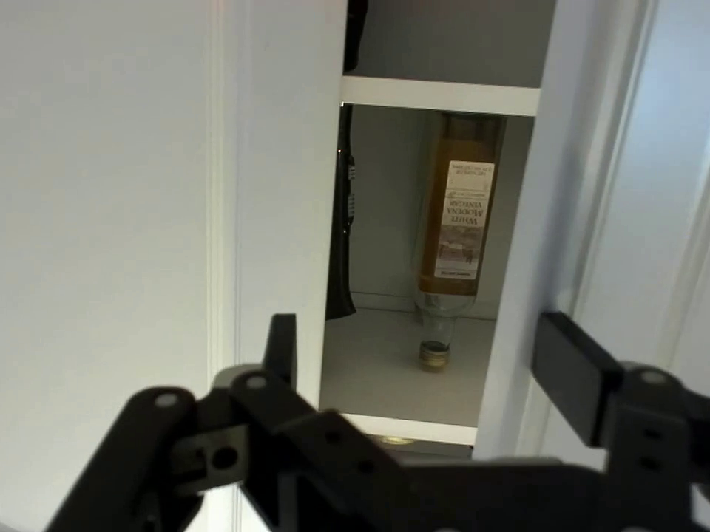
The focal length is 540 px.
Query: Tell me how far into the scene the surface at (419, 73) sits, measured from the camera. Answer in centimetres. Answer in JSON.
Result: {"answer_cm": 62.9}
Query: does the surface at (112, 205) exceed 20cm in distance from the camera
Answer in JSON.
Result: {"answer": true}
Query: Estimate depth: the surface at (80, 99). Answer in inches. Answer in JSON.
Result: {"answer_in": 14.0}
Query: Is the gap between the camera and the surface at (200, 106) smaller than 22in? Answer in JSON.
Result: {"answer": true}
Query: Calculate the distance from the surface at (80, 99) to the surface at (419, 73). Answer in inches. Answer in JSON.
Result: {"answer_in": 15.4}
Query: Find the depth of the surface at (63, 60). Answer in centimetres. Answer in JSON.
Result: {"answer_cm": 35.0}
